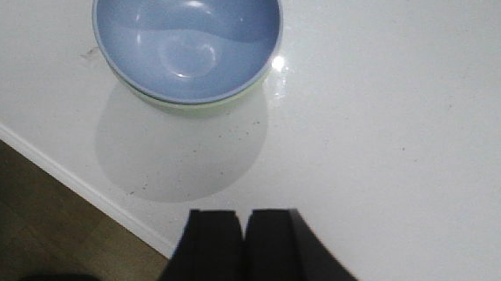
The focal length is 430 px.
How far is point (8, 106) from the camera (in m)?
0.359
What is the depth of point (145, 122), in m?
0.356
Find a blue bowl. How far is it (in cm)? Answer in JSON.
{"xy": [187, 12], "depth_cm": 36.8}
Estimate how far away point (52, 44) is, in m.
0.385
